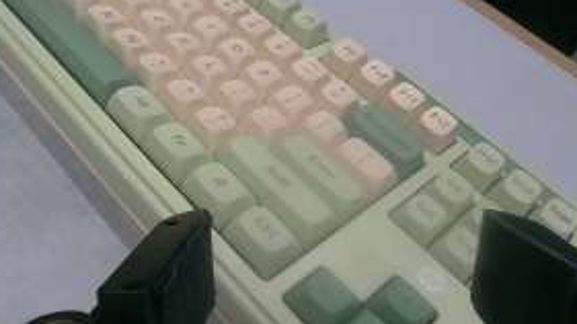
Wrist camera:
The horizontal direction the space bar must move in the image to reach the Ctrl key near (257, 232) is right.
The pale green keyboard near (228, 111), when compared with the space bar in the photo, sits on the right.
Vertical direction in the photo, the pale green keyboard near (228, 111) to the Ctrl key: down.
